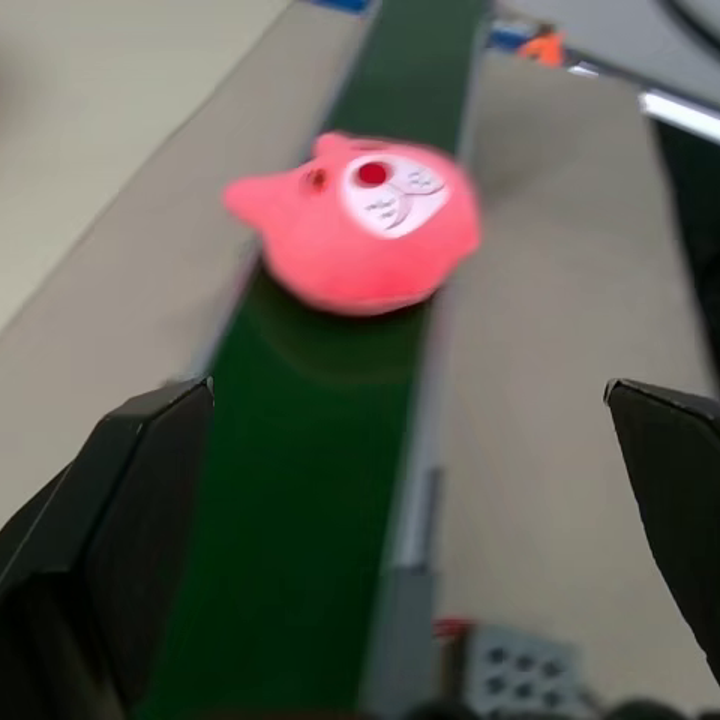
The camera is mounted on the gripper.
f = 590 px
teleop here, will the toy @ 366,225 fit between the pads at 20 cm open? yes
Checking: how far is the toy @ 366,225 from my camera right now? Estimated at 208 mm.
